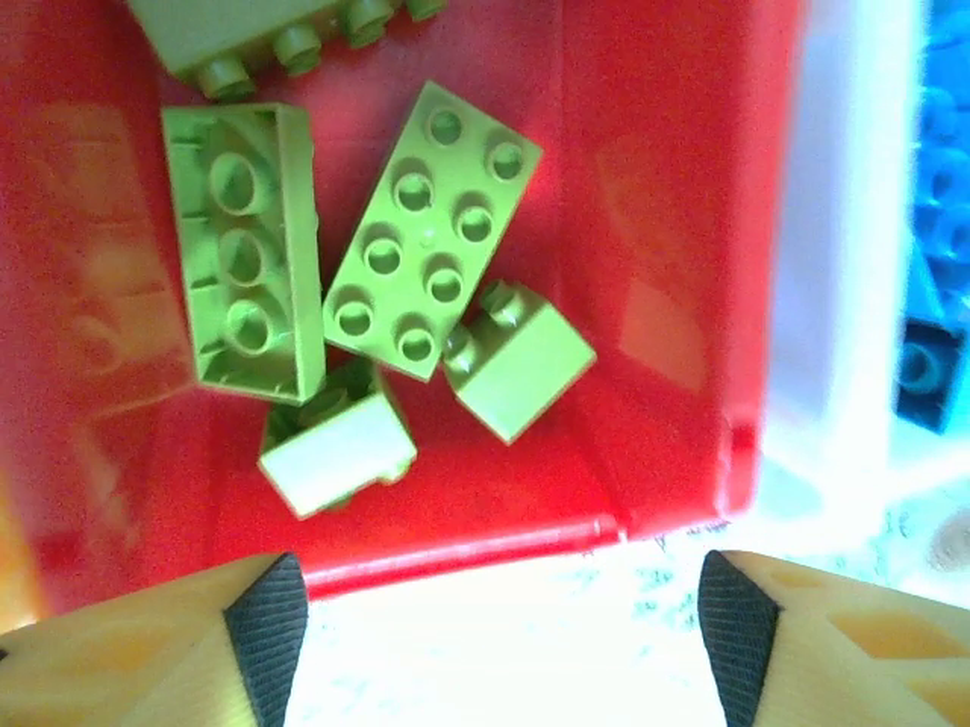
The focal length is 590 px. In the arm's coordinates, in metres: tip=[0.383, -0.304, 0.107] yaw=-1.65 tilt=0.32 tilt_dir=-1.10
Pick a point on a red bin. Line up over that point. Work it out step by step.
Red bin: pixel (652, 102)
Going straight down, the gripper lands at: (418, 407)
Offset right in the picture ≈ 0.041 m
Offset up in the picture ≈ 0.075 m
Picture right, in the arm's axes = (cos(yaw), sin(yaw)) = (cos(-1.65), sin(-1.65)) = (-0.079, -0.997)
Picture up, in the arm's axes = (-sin(yaw), cos(yaw)) = (0.997, -0.079)
Move = offset right · picture right + offset up · picture up = 0.041 · (-0.079, -0.997) + 0.075 · (0.997, -0.079) = (0.072, -0.047) m
New position = tip + move = (0.383, -0.304) + (0.072, -0.047) = (0.455, -0.351) m
Length of the move = √(0.072² + (-0.047)²) = 0.086 m
Lined up before moving (within 0.02 m)? 0.086 ≥ 0.02, so no
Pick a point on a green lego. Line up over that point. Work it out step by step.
Green lego: pixel (240, 159)
Going straight down, the gripper lands at: (418, 407)
Offset right in the picture ≈ -0.037 m
Offset up in the picture ≈ 0.067 m
Picture right, in the arm's axes = (cos(yaw), sin(yaw)) = (cos(-1.65), sin(-1.65)) = (-0.079, -0.997)
Picture up, in the arm's axes = (-sin(yaw), cos(yaw)) = (0.997, -0.079)
Move = offset right · picture right + offset up · picture up = -0.037 · (-0.079, -0.997) + 0.067 · (0.997, -0.079) = (0.070, 0.032) m
New position = tip + move = (0.383, -0.304) + (0.070, 0.032) = (0.453, -0.272) m
Length of the move = √(0.070² + 0.032²) = 0.077 m
Lined up before moving (within 0.02 m)? 0.077 ≥ 0.02, so no
